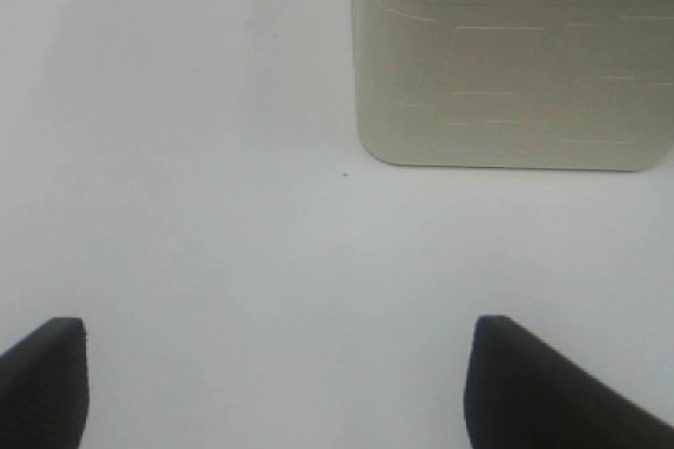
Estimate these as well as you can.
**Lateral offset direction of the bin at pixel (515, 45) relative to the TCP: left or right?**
right

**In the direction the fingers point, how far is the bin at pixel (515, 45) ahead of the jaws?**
roughly 27.3 centimetres

